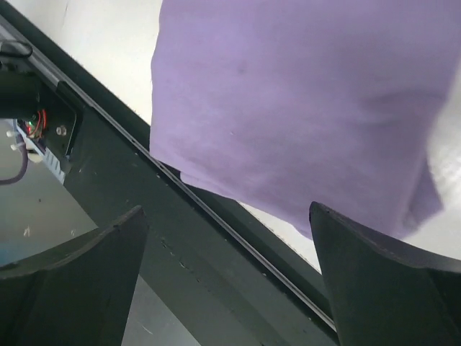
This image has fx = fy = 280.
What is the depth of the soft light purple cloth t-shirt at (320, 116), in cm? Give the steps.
Real span ≈ 24.6 cm
Edges: (153, 115), (434, 118)
Span in pixels = √((434 - 153)² + (118 - 115)²) = 281 px
Distance from the camera = focal length · real span / span in pixels = 280 · 24.6 / 281 = 24.5 cm
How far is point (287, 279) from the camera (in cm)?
26.0
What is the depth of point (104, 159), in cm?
34.8
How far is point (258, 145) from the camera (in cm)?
24.9
